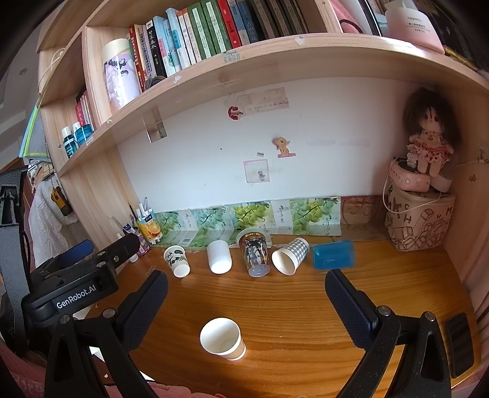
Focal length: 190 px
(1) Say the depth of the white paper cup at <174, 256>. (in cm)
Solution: 53.2 cm.
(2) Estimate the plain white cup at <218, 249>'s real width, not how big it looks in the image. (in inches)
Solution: 2.5 in.
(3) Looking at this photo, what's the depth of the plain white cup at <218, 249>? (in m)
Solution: 0.527 m.
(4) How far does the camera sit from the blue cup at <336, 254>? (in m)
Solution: 0.401 m.
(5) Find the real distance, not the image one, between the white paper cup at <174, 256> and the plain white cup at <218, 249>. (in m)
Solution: 0.141 m.
